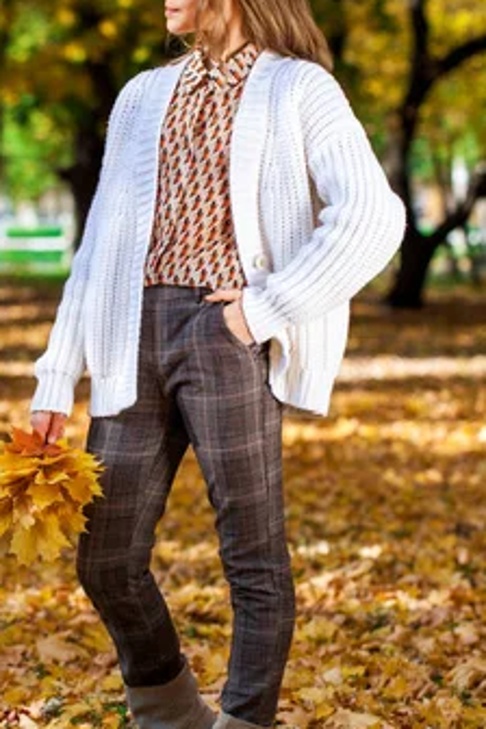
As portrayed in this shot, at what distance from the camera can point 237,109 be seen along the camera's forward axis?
3.64 metres

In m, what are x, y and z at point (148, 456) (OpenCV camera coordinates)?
(-0.22, 0.22, 3.74)

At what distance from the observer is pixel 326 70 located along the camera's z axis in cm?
373

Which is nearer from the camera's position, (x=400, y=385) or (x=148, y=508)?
(x=148, y=508)

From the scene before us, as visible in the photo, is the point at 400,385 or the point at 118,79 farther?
the point at 118,79

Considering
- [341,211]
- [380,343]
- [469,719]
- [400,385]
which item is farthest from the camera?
[380,343]

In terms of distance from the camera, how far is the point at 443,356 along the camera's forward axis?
17.3 m

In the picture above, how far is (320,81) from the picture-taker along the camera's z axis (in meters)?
3.61

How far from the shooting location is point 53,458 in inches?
143

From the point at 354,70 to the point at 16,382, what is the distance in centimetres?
769

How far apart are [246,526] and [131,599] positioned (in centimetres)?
37

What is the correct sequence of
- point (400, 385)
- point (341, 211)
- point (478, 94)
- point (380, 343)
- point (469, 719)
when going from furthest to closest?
point (478, 94) → point (380, 343) → point (400, 385) → point (469, 719) → point (341, 211)

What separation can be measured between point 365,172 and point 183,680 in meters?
1.41

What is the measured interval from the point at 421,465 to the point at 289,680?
5087 mm

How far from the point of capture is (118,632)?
391 cm

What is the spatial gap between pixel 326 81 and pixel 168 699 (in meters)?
1.61

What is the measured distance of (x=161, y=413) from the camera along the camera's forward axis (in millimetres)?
3741

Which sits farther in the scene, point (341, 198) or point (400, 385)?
point (400, 385)

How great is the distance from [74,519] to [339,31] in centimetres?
1737

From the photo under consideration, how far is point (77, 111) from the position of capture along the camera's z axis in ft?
69.7

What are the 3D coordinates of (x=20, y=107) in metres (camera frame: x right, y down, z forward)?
(-3.12, -3.61, 21.94)

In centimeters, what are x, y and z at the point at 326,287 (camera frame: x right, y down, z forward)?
(18, -17, 345)

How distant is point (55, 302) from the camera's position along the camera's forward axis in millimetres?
28022
